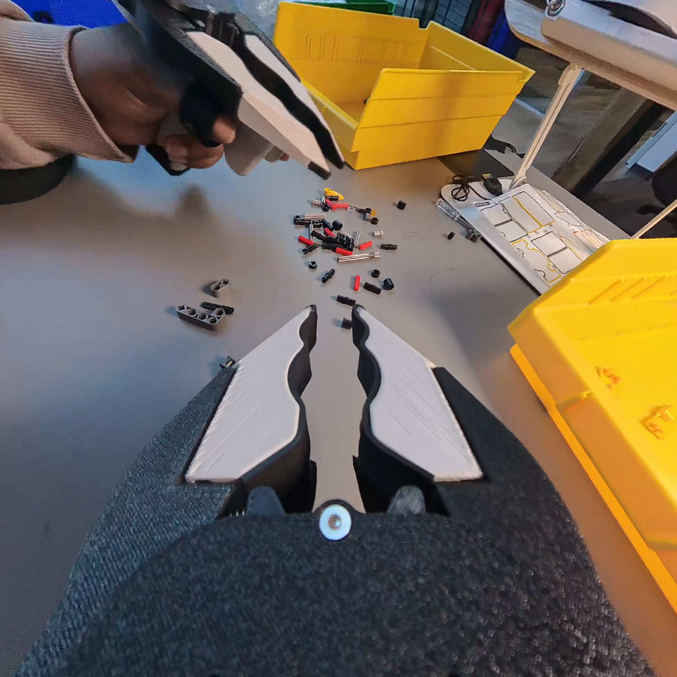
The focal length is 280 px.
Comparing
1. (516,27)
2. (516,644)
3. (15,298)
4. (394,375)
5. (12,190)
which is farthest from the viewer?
(516,27)

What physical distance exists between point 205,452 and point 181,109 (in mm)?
217

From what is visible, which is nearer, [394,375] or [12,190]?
[394,375]

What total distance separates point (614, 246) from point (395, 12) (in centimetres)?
655.6

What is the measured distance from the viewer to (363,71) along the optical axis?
45.6 centimetres

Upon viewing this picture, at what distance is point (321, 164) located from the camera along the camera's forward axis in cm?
19.1

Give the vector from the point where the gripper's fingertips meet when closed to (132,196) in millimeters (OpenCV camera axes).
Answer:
(-191, -116, 110)

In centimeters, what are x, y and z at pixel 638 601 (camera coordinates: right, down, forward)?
(16.4, 14.4, 15.5)

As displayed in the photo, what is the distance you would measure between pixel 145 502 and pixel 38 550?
13.1 centimetres

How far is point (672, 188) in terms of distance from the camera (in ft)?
4.285

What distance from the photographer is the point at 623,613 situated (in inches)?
5.95

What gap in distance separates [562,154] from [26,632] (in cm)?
365.3

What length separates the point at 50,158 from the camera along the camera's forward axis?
0.235 m

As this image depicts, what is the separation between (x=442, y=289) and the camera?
268 millimetres

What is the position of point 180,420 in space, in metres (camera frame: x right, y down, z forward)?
(-0.042, 0.022, 0.075)

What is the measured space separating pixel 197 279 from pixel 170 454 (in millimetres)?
188

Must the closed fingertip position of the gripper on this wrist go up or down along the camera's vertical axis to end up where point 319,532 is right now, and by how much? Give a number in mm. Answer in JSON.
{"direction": "down", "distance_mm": 49}

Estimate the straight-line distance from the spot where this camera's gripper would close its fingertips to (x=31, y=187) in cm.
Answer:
28.8

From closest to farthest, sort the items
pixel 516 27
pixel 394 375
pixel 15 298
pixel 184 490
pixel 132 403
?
pixel 184 490
pixel 394 375
pixel 132 403
pixel 15 298
pixel 516 27

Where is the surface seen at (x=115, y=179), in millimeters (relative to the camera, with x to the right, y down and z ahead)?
(-213, -151, 271)

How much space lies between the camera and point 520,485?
6.2cm

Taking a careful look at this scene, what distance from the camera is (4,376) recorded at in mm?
162

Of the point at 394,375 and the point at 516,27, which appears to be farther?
the point at 516,27

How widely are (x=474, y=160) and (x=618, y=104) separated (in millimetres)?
2231

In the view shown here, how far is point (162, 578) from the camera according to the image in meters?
0.045

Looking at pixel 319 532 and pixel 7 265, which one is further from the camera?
pixel 7 265

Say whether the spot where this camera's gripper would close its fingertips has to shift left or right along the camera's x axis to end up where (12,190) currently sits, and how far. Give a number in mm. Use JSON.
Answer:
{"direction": "left", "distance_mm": 261}
